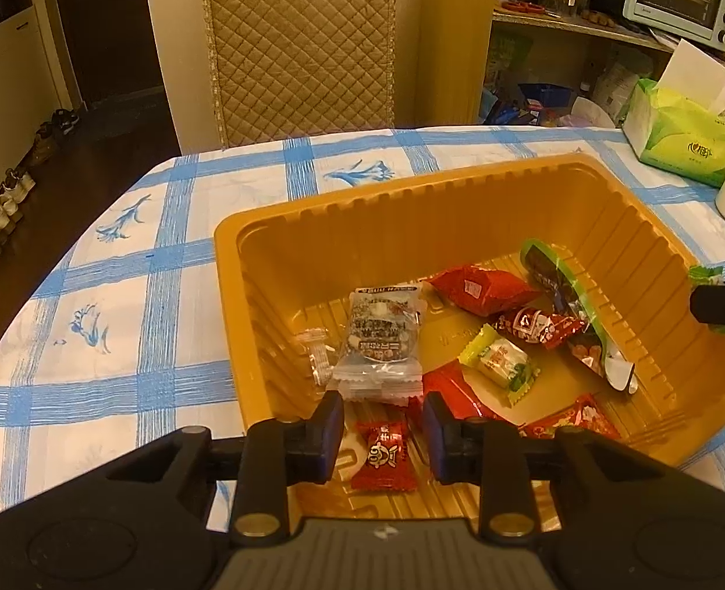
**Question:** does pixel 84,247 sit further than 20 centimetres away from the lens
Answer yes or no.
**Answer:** Yes

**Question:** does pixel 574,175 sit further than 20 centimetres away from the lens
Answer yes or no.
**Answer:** Yes

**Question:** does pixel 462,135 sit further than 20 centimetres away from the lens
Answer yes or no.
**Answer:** Yes

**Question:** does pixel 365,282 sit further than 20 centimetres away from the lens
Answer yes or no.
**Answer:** Yes

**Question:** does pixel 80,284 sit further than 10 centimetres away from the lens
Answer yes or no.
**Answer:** Yes

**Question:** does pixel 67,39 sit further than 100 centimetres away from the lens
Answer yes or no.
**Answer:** Yes

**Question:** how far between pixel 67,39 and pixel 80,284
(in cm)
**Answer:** 296.1 centimetres

